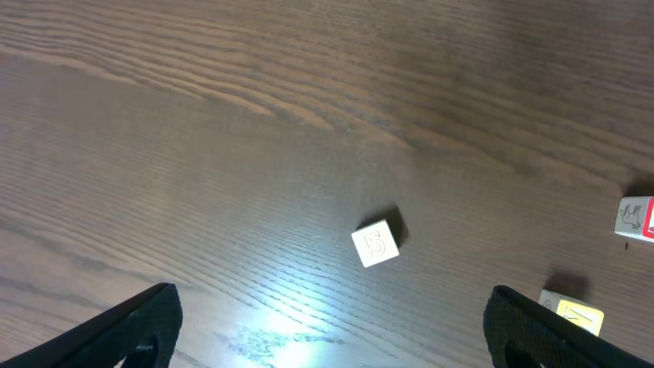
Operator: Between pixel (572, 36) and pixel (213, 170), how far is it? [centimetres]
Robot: ~34.8 centimetres
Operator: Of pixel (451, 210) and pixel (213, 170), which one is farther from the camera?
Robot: pixel (213, 170)
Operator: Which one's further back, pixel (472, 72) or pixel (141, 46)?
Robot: pixel (141, 46)
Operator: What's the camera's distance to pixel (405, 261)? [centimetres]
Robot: ~29.4 centimetres
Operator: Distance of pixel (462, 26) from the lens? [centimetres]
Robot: ~29.9 centimetres
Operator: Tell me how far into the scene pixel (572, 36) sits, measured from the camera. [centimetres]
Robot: ~28.1 centimetres
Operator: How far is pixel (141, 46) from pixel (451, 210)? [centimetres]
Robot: ~36.2 centimetres
